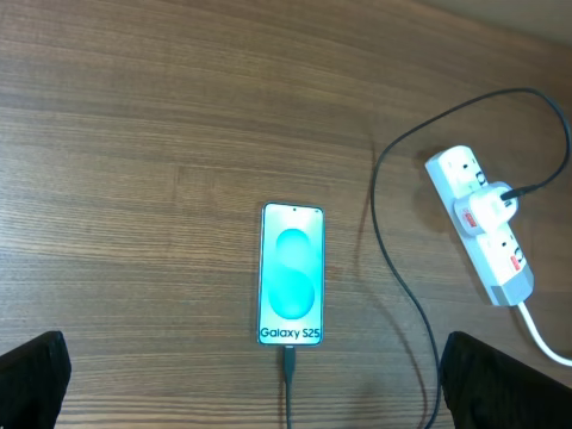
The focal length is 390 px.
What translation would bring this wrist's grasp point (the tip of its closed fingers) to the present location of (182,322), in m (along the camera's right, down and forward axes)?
(-0.093, 0.071, 0.273)

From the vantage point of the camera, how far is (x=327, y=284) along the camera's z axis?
430 millimetres

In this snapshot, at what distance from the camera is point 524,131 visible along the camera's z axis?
584 mm

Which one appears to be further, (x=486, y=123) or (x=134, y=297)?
(x=486, y=123)

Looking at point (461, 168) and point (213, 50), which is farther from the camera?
point (461, 168)

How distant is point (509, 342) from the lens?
0.506 metres

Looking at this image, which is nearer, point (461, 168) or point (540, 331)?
point (461, 168)

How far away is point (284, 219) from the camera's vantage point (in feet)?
1.363

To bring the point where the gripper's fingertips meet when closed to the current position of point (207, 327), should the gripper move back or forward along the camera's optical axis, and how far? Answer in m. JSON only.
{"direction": "forward", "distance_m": 0.281}

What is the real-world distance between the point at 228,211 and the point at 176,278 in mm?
86

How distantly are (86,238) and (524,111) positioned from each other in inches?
24.29

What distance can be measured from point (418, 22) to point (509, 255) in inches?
13.22

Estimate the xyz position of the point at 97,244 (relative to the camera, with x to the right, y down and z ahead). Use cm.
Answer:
(-17.8, 2.9, 35.2)

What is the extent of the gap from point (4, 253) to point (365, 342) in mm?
371

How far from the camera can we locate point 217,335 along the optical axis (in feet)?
1.240

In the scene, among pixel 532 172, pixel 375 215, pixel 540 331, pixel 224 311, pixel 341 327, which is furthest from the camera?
pixel 532 172

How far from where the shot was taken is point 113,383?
33.7cm

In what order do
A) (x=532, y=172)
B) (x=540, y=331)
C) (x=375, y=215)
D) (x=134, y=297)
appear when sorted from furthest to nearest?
1. (x=532, y=172)
2. (x=540, y=331)
3. (x=375, y=215)
4. (x=134, y=297)

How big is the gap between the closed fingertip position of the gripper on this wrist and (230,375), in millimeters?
311

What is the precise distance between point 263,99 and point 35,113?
23.5 centimetres

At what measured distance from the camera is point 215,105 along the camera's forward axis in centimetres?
41.9

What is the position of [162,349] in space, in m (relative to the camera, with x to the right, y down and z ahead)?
(-0.117, 0.128, 0.357)

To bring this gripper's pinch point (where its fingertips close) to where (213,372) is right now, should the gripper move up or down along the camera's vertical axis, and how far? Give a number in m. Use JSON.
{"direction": "down", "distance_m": 0.120}

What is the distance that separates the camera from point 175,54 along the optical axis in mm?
413

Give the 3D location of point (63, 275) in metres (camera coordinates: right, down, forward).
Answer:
(-0.203, 0.056, 0.338)

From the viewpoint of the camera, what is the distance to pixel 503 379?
0.075 metres

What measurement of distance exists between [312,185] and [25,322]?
31.3 centimetres
